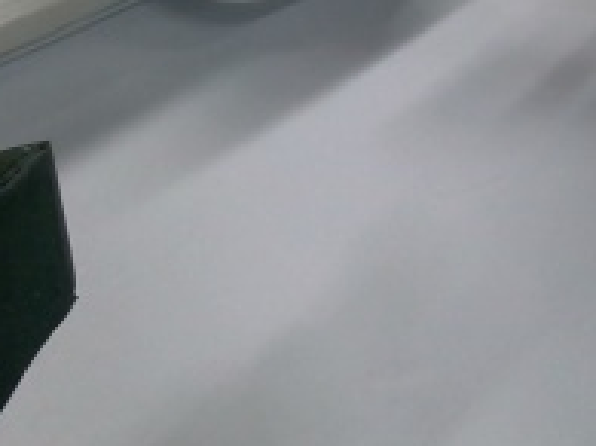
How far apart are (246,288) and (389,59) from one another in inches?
3.97

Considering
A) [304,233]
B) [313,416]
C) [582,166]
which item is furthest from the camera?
[582,166]

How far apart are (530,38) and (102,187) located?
0.16 meters

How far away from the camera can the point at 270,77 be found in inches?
8.36

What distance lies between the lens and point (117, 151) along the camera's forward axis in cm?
18.9

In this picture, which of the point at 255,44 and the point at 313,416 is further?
the point at 255,44

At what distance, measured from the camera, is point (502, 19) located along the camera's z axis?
243mm

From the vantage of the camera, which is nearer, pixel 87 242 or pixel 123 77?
pixel 87 242

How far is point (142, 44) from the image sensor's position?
21.4 cm

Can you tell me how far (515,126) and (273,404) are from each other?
0.12m

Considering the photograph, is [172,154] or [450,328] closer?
[450,328]

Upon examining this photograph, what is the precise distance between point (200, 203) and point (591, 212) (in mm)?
115

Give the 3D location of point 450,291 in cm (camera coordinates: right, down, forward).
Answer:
(4.0, 1.8, 17.4)

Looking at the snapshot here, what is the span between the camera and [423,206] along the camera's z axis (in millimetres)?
189

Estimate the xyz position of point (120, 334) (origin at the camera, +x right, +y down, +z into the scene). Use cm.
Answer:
(-4.1, 2.6, 15.8)

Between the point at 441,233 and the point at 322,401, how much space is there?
60 millimetres

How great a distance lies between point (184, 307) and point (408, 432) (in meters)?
0.06

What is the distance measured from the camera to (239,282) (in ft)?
0.56

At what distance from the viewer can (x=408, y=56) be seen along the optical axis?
225 mm

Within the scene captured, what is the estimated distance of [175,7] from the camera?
22.6cm

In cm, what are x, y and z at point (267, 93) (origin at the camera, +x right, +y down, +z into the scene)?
(-0.9, -4.1, 20.8)

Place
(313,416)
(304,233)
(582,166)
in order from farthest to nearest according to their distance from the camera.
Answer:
1. (582,166)
2. (304,233)
3. (313,416)

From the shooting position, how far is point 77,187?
0.592 feet
